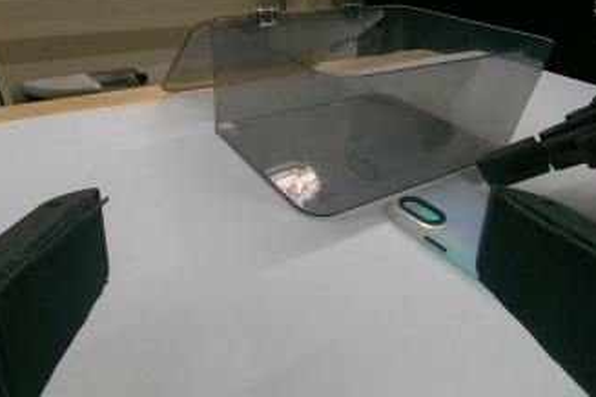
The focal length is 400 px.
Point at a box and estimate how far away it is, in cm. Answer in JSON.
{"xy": [374, 93], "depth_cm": 22.1}
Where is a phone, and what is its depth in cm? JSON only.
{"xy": [438, 210], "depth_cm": 26.6}
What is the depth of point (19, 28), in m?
1.20
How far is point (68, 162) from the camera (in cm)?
31.1
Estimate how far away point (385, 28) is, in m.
0.43
